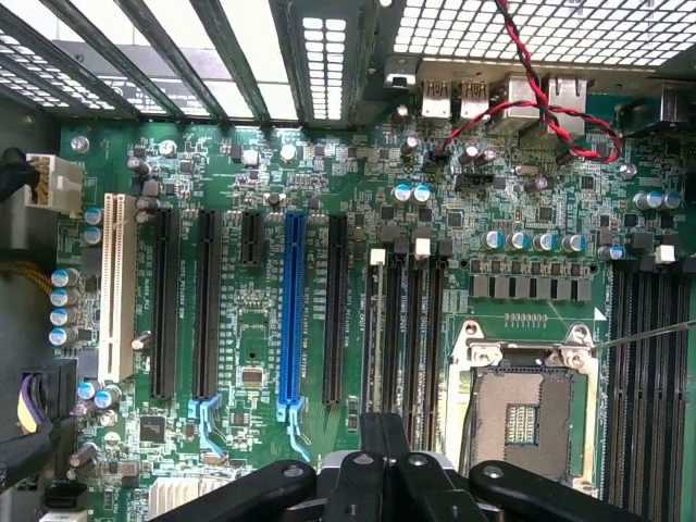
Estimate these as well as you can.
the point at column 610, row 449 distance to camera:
214 millimeters.
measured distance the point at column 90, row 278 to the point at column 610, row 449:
271 millimeters.
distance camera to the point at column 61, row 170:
187 millimeters.
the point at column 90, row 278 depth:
204 millimeters.
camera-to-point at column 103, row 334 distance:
192 millimeters.
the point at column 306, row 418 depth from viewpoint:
211 millimeters.
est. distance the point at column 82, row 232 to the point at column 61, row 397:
78 millimeters.
